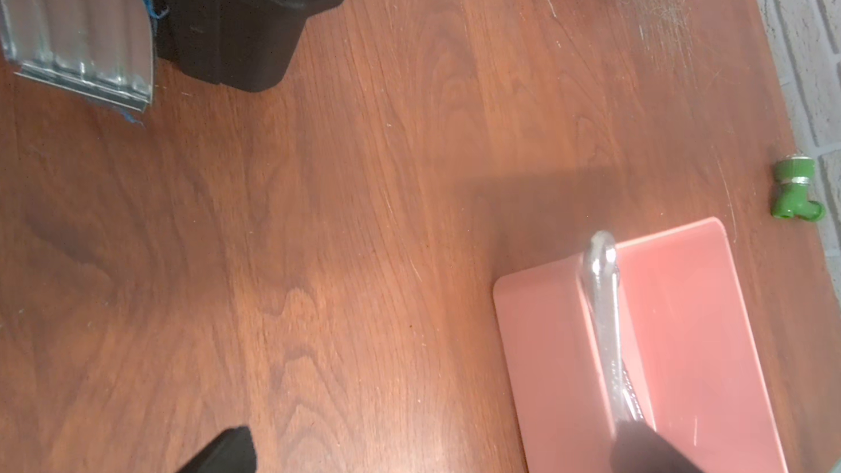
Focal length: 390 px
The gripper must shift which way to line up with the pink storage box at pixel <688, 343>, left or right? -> To bring the tool in line with the pink storage box at pixel <688, 343>, nudge it right.
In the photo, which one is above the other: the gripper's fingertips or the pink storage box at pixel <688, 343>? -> The pink storage box at pixel <688, 343> appears above the gripper's fingertips in the photo.
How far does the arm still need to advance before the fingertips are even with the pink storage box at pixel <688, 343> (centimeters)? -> Looking down the gripper's axis, the fingertips are behind the pink storage box at pixel <688, 343> by 15.6 cm.
